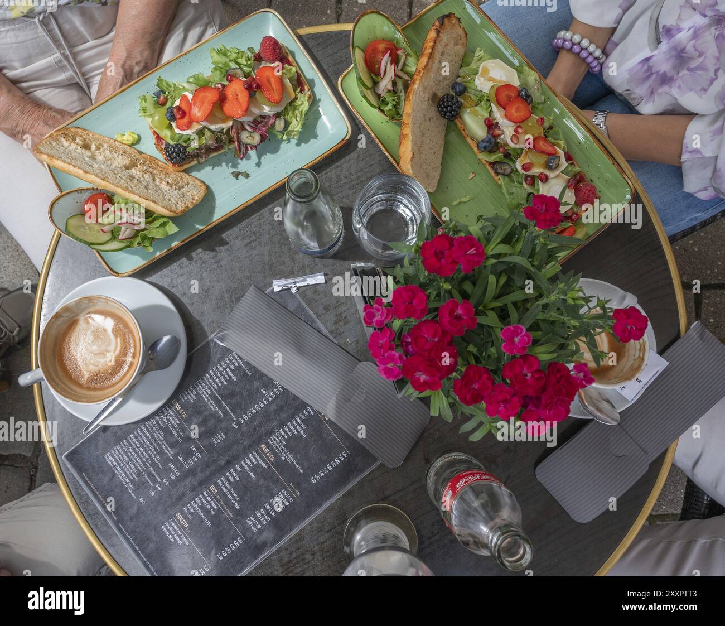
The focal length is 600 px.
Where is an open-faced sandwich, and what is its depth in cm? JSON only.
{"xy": [517, 135], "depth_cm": 63.3}
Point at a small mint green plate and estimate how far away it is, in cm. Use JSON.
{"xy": [220, 166], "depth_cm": 65.7}
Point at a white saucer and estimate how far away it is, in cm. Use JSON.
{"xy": [151, 330], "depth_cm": 62.3}
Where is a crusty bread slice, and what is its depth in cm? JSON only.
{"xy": [425, 101], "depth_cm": 64.6}
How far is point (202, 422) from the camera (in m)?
0.62
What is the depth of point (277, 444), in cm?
61.9
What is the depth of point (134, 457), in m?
0.62
